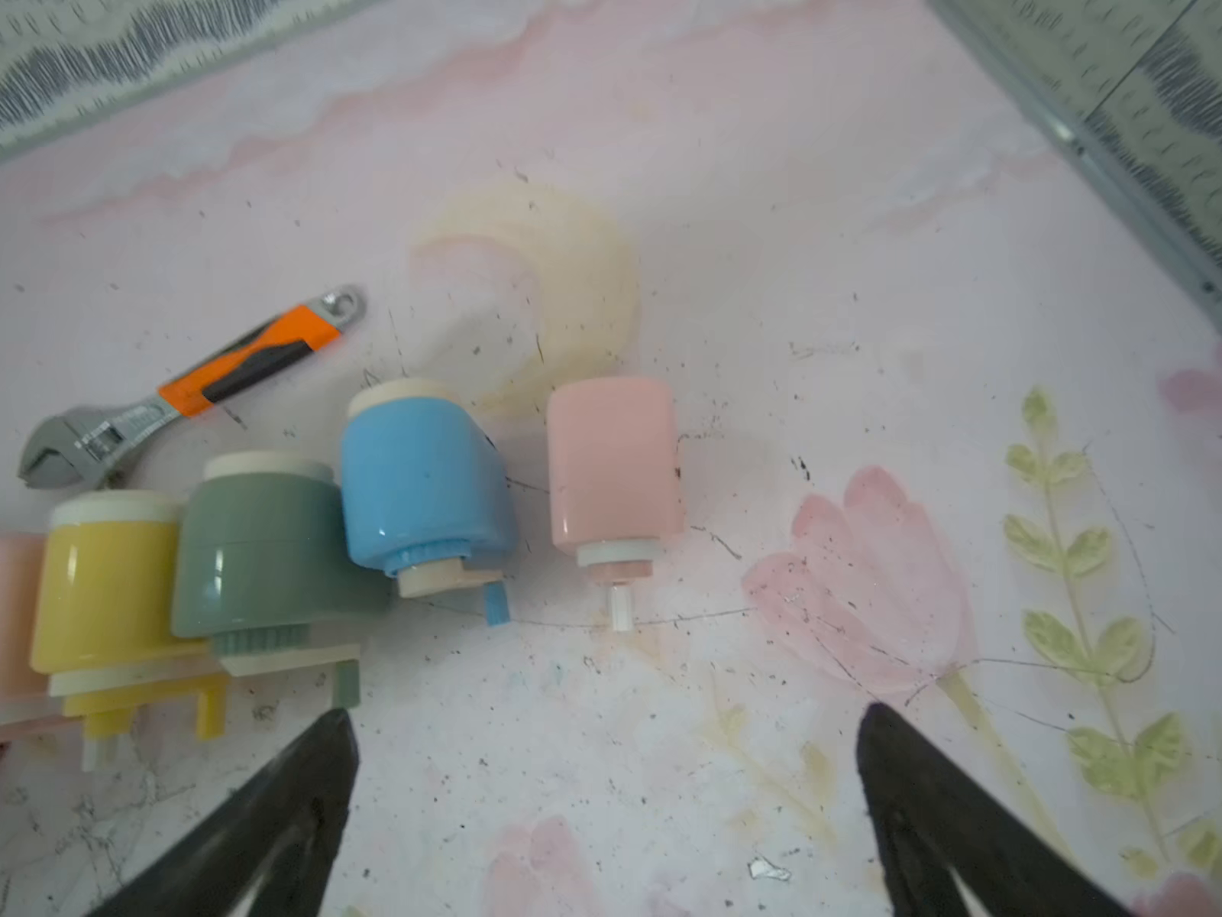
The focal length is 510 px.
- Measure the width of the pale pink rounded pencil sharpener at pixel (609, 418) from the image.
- ~51 millimeters
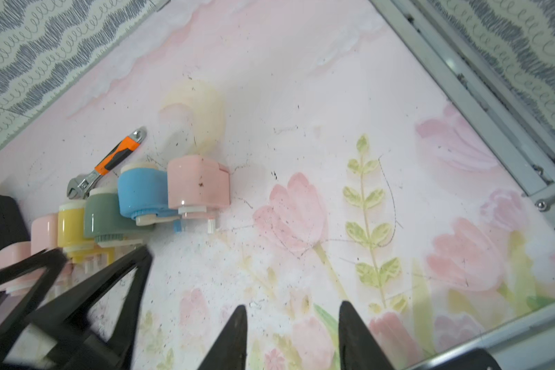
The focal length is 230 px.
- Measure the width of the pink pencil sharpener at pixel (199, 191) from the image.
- ~83 millimeters
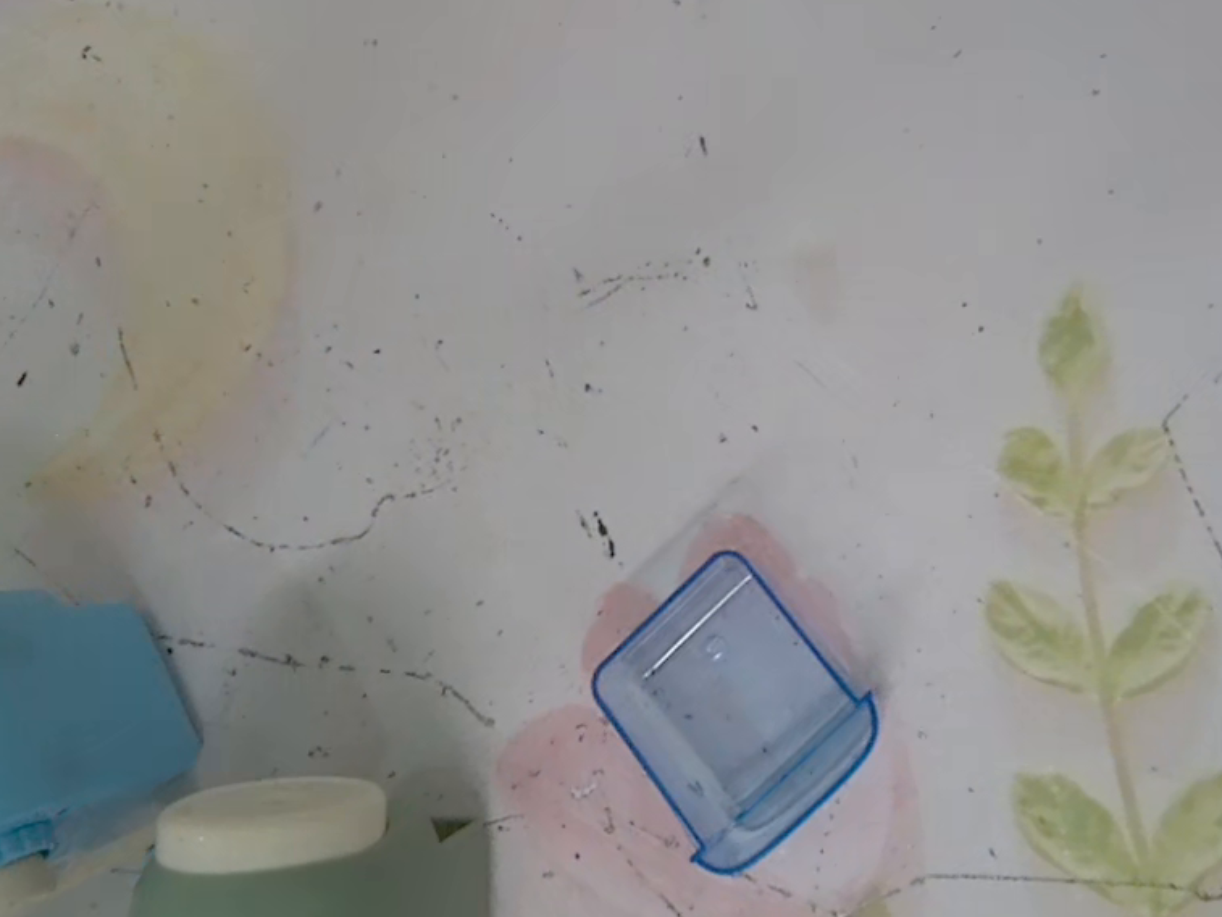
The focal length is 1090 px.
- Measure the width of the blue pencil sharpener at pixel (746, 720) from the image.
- ~63 millimeters
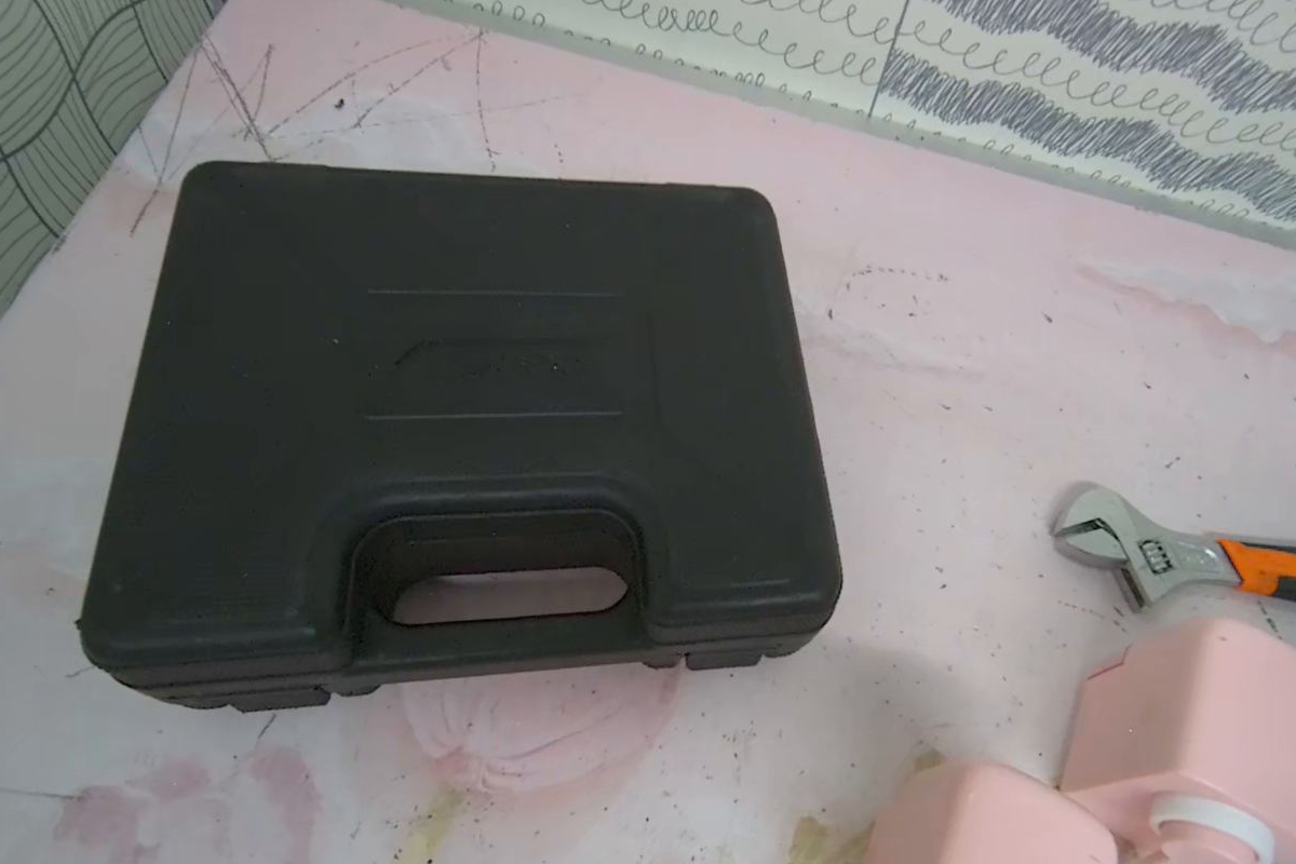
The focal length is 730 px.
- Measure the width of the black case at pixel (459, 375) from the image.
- ~225 millimeters
